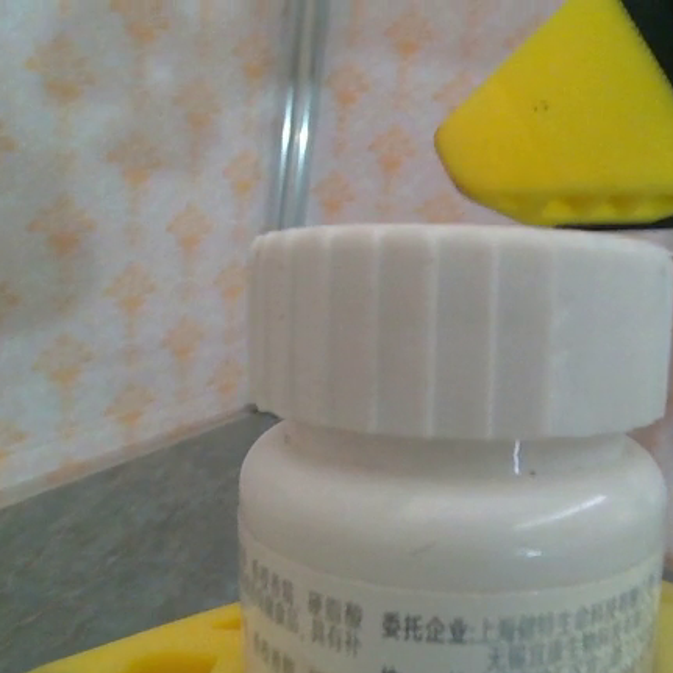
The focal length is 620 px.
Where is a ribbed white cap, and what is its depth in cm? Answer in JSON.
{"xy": [461, 330], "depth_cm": 4.5}
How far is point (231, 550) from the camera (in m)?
0.503
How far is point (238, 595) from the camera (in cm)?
45.4
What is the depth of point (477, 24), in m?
0.638
